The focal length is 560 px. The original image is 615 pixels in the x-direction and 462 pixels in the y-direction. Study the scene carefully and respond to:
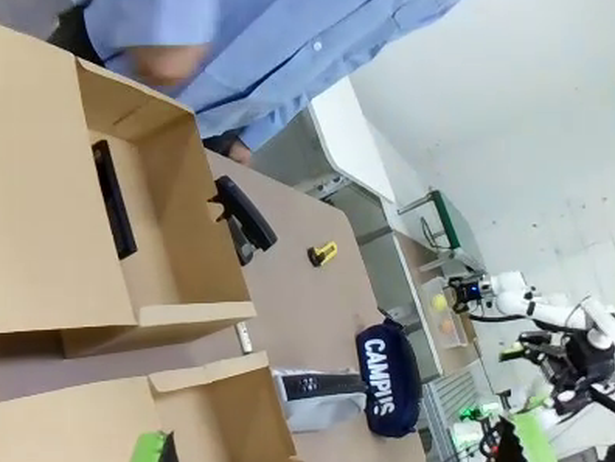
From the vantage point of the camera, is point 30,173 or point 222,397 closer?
point 30,173

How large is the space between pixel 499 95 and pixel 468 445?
2083 millimetres

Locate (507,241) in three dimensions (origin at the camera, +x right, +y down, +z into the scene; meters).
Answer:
(1.247, 0.051, 3.380)

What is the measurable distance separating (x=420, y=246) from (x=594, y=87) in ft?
6.45

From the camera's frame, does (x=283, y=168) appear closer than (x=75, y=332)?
No

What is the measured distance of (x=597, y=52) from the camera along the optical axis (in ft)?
9.68

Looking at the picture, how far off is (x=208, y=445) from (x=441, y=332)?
1864mm

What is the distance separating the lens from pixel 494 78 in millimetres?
3036

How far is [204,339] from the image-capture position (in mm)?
612

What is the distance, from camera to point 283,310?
0.81m

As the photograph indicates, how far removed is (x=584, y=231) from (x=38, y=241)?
3418mm

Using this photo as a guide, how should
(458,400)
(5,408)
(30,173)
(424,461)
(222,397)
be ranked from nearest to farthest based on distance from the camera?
(5,408) → (30,173) → (222,397) → (424,461) → (458,400)

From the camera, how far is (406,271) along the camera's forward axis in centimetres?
220.6

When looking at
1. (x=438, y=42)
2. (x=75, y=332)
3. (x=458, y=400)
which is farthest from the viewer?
(x=438, y=42)

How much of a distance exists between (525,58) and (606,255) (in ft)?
4.18

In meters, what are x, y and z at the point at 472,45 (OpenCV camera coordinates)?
(0.850, -0.975, 2.751)

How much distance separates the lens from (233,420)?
0.56m

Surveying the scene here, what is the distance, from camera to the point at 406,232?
2.27 meters

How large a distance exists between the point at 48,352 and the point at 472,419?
2.22 meters

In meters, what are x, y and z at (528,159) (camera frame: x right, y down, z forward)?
(1.419, -0.483, 3.434)

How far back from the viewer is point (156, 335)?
46.6cm

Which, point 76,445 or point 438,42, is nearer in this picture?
point 76,445

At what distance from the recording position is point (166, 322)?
0.42 metres
